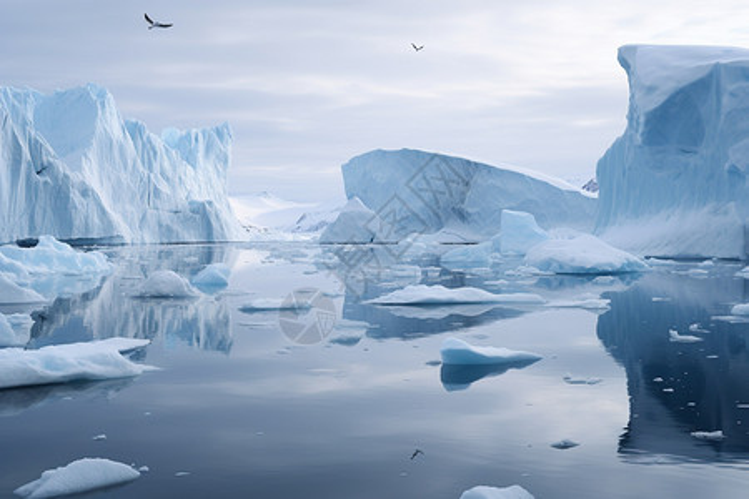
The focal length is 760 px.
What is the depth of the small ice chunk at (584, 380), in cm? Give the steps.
Endpoints: (562, 379), (601, 382)
Actual size ≈ 29.9 cm
Size in pixels = √((601 − 562)² + (382 − 379)²) = 39 px
Depth = focal length × actual size / size in pixels = 760 × 29.9 / 39 = 582.7 cm
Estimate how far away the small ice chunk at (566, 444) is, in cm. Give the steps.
Endpoints: (550, 446), (578, 443)
Actual size ≈ 15.5 cm
Size in pixels = √((578 − 550)² + (446 − 443)²) = 28 px
Depth = focal length × actual size / size in pixels = 760 × 15.5 / 28 = 420.7 cm
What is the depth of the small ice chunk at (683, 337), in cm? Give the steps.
Endpoints: (668, 332), (702, 340)
Actual size ≈ 35.7 cm
Size in pixels = √((702 − 668)² + (340 − 332)²) = 35 px
Depth = focal length × actual size / size in pixels = 760 × 35.7 / 35 = 775.2 cm
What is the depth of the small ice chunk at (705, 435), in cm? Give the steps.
Endpoints: (691, 436), (725, 435)
Actual size ≈ 19.1 cm
Size in pixels = √((725 − 691)² + (436 − 435)²) = 34 px
Depth = focal length × actual size / size in pixels = 760 × 19.1 / 34 = 426.9 cm
